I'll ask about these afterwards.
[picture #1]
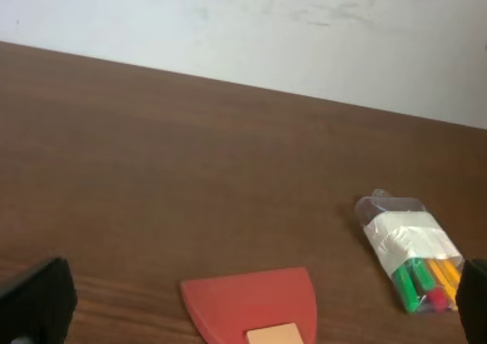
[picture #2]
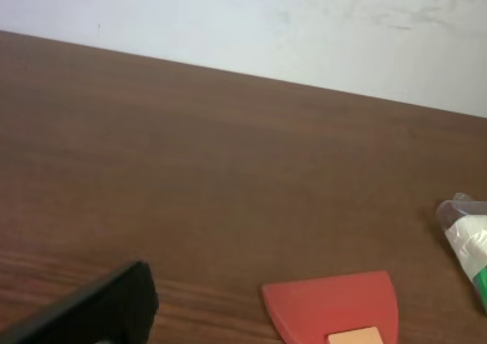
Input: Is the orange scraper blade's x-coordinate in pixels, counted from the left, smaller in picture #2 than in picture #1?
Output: No.
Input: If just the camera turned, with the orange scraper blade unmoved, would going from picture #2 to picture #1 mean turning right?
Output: Yes.
